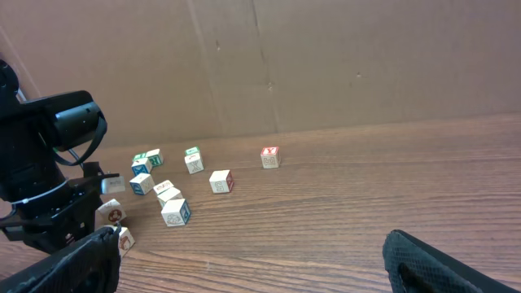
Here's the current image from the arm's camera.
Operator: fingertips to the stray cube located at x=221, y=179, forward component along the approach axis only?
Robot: Close to 12.3 inches.
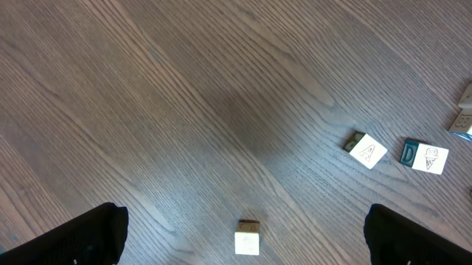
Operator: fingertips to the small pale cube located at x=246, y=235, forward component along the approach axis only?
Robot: Close to 5.7 inches.
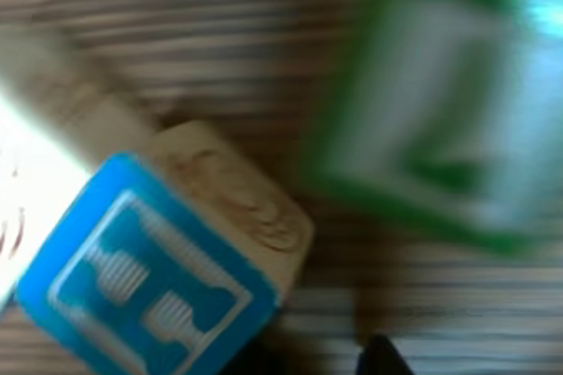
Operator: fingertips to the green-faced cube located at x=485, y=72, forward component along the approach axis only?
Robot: Close to 0.7 inches.
